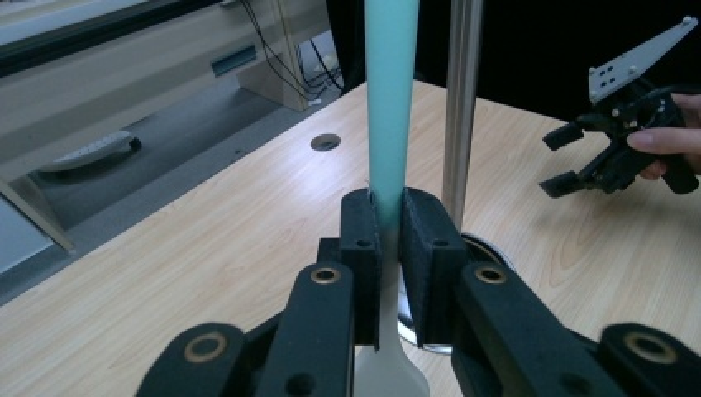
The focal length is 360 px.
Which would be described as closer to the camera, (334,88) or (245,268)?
(245,268)

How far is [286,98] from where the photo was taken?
1.950 metres

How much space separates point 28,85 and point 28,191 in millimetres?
511

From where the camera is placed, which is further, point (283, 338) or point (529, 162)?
point (529, 162)

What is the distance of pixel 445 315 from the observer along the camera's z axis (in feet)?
0.264

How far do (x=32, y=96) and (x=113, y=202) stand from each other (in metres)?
0.538

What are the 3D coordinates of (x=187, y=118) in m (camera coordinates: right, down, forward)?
(-0.903, -0.446, 1.977)

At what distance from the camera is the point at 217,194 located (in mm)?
521

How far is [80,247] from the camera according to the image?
1.338m

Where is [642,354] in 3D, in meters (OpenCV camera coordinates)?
(0.043, 0.023, 0.052)

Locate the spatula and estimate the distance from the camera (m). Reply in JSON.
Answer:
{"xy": [389, 124], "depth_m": 0.086}

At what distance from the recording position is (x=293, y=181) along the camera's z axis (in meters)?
0.524

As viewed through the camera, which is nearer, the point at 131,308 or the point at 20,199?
the point at 131,308

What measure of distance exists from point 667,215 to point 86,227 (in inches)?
68.40

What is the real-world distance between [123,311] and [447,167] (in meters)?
0.378

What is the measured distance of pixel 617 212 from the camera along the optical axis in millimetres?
411

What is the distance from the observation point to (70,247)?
4.246ft

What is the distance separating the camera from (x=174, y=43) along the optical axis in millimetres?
1321
